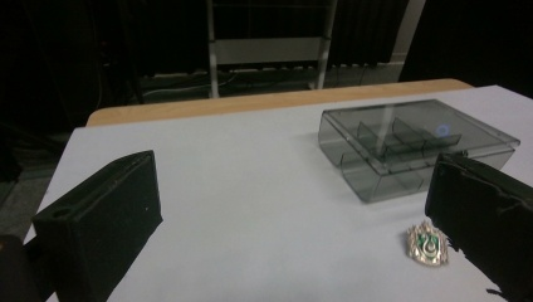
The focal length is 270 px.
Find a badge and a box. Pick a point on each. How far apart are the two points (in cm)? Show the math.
Badge: pixel (430, 244), depth ≈ 23.5 cm
Box: pixel (415, 146), depth ≈ 28.3 cm
Difference in the image plane ≈ 8.7 cm
Depth difference = 28.3 − 23.5 = 4.8 cm
Total distance = √(difference in the image plane² + depth difference²) = √(8.7² + 4.8²) = 9.9 cm
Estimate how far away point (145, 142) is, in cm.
34.9
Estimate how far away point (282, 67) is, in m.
2.35
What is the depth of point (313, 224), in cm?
25.7
